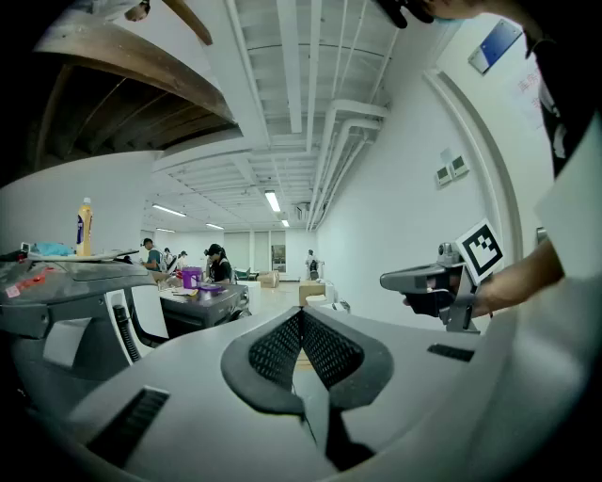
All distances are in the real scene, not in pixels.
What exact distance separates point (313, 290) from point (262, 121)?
325.0cm

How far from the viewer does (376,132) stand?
1.094 metres

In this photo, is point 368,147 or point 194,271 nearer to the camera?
point 194,271

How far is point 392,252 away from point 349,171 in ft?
4.880

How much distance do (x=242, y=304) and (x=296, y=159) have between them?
214.6 cm

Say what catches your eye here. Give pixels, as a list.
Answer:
- machine [80, 307]

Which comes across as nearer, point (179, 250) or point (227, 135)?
point (227, 135)

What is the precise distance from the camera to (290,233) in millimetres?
5289

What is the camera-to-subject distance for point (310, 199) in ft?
12.698

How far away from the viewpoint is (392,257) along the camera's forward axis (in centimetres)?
109.4

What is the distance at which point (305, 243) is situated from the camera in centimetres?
524.4

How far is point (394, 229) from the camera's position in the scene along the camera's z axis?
106.1 centimetres

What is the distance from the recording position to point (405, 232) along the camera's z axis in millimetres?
917

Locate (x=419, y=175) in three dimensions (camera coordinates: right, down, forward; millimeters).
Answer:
(770, -405, 701)

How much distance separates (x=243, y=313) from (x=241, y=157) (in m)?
2.017

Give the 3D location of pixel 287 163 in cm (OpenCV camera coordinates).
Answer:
(-19.9, -127.0, 221.3)

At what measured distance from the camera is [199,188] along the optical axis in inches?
109.55

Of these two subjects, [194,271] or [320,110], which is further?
[320,110]
